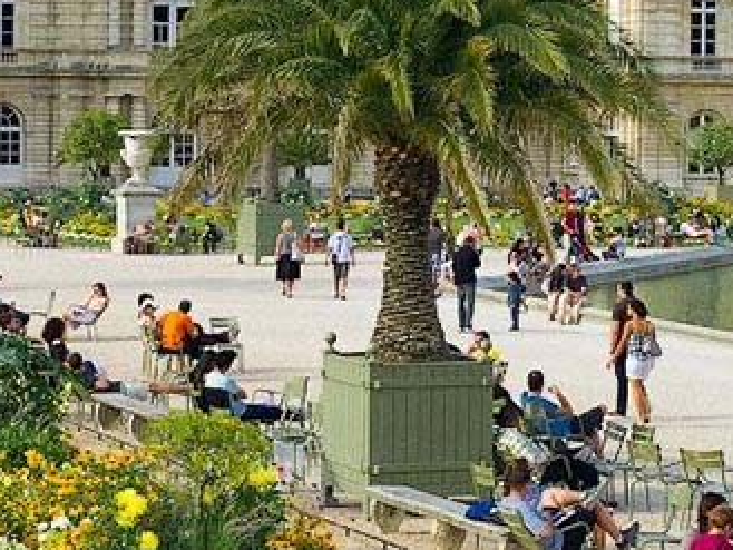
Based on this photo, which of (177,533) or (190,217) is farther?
(190,217)

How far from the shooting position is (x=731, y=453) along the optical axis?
82.6ft

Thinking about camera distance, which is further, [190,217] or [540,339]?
[190,217]

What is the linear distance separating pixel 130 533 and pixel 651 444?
702cm

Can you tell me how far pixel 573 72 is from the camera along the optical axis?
72.7 feet

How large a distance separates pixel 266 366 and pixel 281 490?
9.71 metres

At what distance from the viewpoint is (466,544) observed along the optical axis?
1935 centimetres

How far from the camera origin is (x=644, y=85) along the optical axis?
23.1 m

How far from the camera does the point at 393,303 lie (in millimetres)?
21958

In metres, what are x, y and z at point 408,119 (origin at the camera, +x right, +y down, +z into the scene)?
(0.33, -1.20, 21.30)

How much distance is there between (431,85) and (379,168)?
3.10 feet

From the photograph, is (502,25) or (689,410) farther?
(689,410)

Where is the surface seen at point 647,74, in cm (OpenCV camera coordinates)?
(239, -171, 2364)

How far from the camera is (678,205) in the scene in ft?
196

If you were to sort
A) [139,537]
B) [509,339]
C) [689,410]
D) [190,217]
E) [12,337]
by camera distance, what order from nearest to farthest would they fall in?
[139,537], [12,337], [689,410], [509,339], [190,217]

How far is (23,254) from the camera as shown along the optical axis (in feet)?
161

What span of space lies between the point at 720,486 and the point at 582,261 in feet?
86.9

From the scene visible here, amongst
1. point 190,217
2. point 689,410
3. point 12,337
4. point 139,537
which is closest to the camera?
point 139,537

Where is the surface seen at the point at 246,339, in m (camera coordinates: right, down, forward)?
(-1.48, 0.79, 34.08)

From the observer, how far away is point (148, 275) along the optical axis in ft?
147

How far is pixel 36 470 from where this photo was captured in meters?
18.0

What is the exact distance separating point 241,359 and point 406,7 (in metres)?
9.87

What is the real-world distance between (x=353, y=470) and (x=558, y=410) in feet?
9.42
